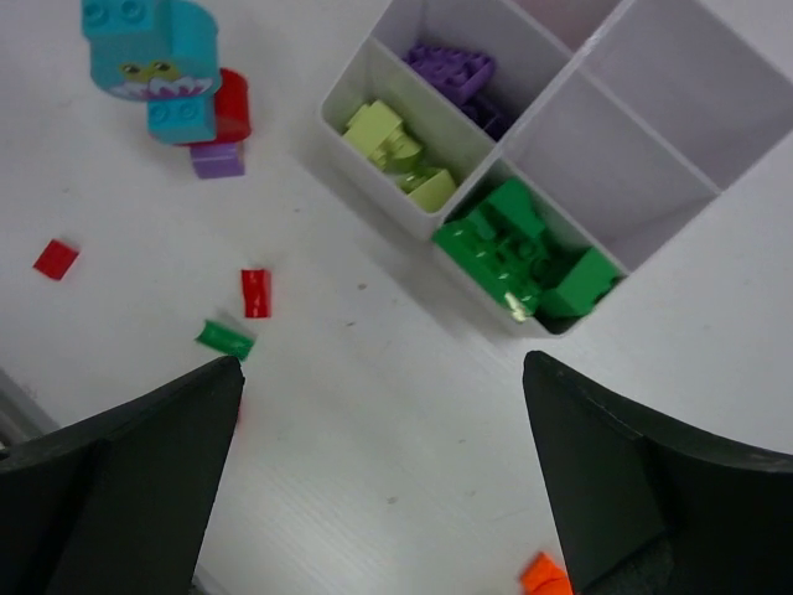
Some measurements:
Operator: Starting at the small red lego seen at column 56, row 259 in the picture, would you move down or up to reach the white tray seen at column 700, row 99?
A) up
B) down
Robot: A)
Operator: When the small red lego seen at column 56, row 259 is moved to the white tray seen at column 700, row 99, does it go right or left in the photo?
A) right
B) left
Robot: A)
Operator: would the gripper's fingertips end up beyond the white tray seen at column 700, row 99 after going 8.2 cm forward?
A) No
B) Yes
Robot: A)
